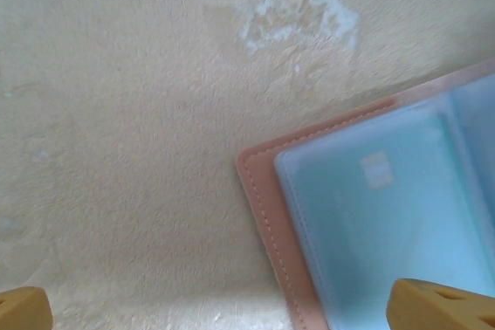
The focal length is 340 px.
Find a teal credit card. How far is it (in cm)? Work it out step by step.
Pixel: (385, 203)
Edge pixels: (313, 276), (487, 218)
Apparent span = sqrt((487 - 313)^2 + (276 - 218)^2) = 183 px
True span ≈ 6.1 cm
Depth = focal length * true span / apparent span = 340 * 6.1 / 183 = 11.3 cm
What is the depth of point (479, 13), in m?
0.119
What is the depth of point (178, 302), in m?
0.123
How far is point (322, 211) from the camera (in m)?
0.113
